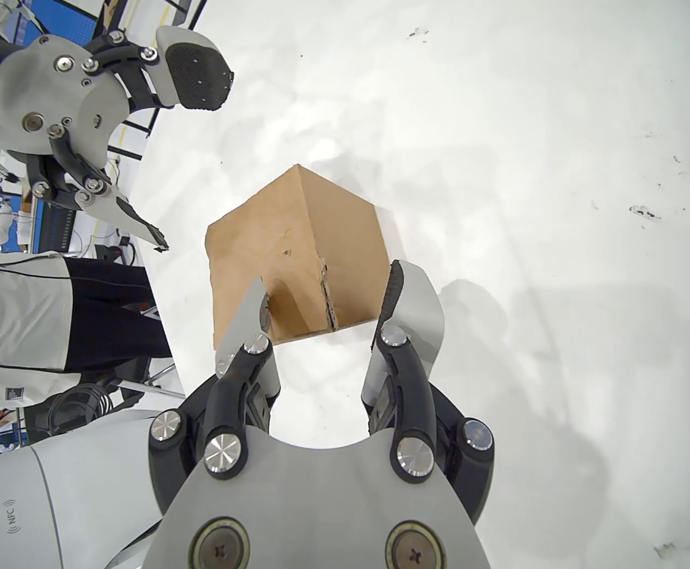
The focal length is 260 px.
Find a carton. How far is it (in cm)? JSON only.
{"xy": [291, 252], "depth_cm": 12.0}
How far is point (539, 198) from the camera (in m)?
0.127
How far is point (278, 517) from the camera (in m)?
0.047
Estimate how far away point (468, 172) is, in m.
0.149
